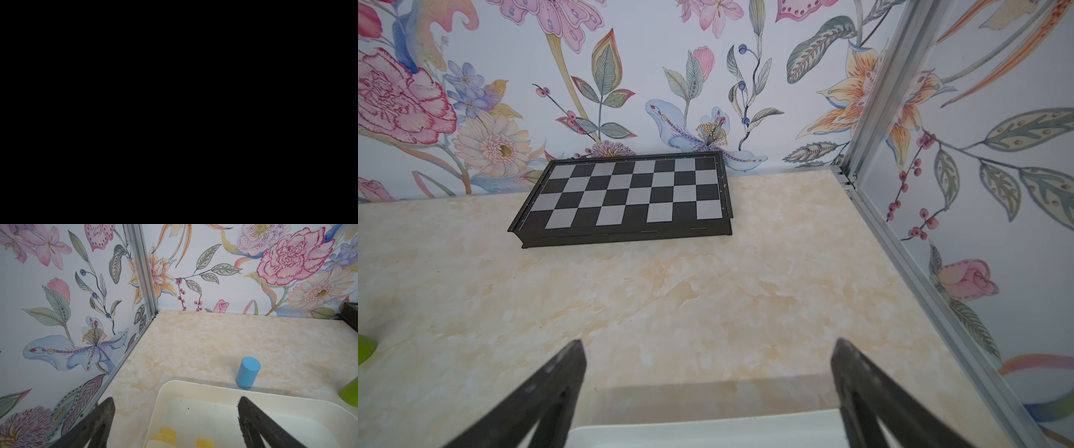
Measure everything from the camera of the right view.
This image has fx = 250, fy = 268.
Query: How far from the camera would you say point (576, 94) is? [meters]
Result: About 0.386m.
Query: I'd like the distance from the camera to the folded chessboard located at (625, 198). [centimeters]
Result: I'd estimate 39.1cm.
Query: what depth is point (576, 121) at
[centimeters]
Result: 41.5cm.
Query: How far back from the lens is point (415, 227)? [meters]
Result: About 0.419m from the camera.
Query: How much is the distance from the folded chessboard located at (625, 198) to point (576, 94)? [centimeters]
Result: Straight line: 16.6cm.
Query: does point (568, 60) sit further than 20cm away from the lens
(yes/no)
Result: yes
